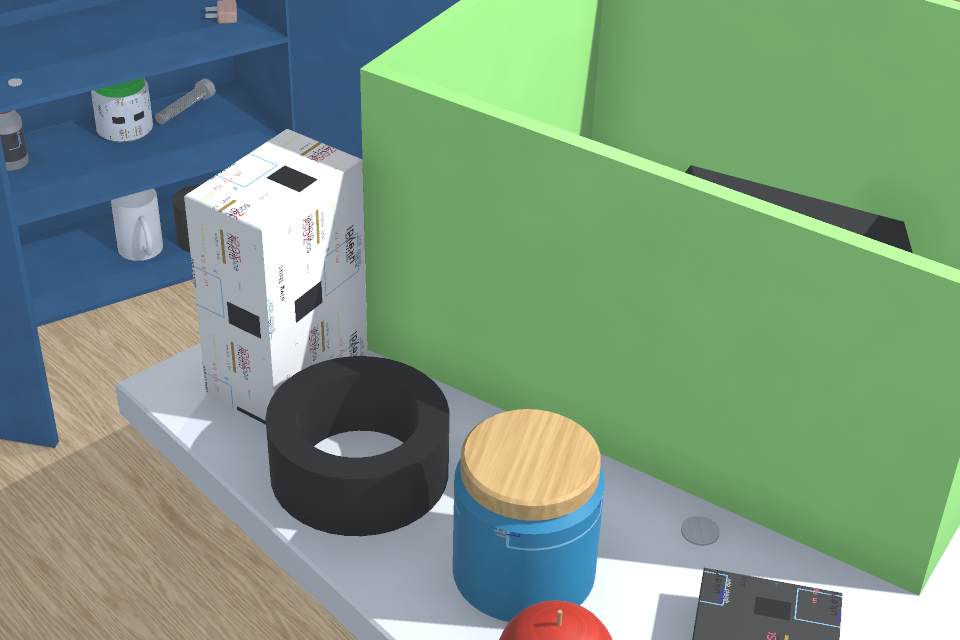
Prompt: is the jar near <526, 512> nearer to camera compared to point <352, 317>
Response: Yep.

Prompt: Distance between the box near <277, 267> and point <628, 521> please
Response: Approximately 10.4 inches.

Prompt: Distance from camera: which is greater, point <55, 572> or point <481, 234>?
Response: Point <55, 572>.

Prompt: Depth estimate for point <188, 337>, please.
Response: Approximately 95.6 inches.

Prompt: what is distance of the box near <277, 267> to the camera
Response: Approximately 37.6 inches.

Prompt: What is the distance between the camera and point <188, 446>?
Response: Approximately 39.8 inches.

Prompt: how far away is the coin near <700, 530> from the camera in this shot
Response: Approximately 37.9 inches.

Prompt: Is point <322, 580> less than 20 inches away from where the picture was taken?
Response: Nope.

